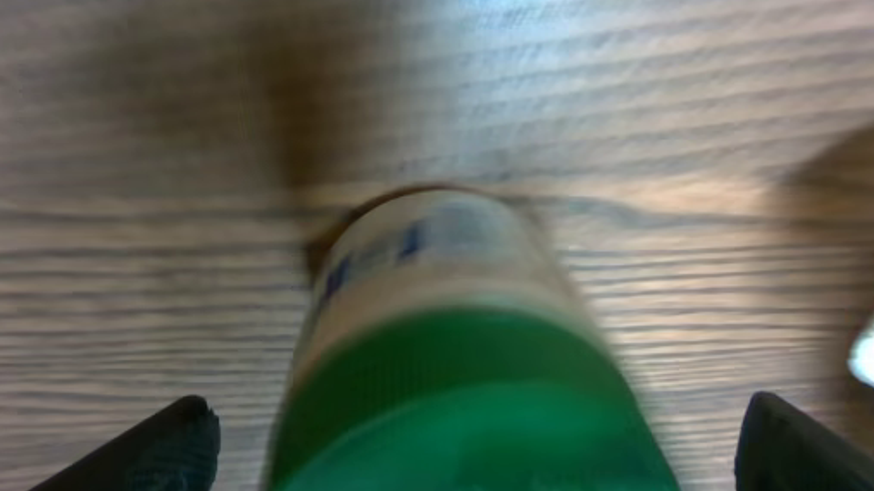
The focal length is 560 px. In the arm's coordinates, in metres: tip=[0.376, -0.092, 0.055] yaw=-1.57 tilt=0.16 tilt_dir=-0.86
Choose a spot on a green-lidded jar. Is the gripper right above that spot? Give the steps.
Green-lidded jar: at (464, 433)
Spot straight below the gripper: (429, 274)
Gap right in the image ≈ -0.002 m
Gap up in the image ≈ 0.019 m (measured parallel to the ground, though from here the point appears below the landing spot)
Image right, in the arm's axes = (cos(yaw), sin(yaw)) = (cos(-1.57), sin(-1.57)) = (0.001, -1.000)
Image up, in the arm's axes = (-sin(yaw), cos(yaw)) = (1.000, 0.001)
Move = gap right * image right + gap up * image up = -0.002 * (0.001, -1.000) + 0.019 * (1.000, 0.001) = (0.019, 0.002) m
Target = tip + move = (0.376, -0.092) + (0.019, 0.002) = (0.395, -0.090) m
Distance to move = sqrt(0.019^2 + 0.002^2) = 0.019 m
Lined up (within 0.02 m)? 0.019 < 0.02, so yes
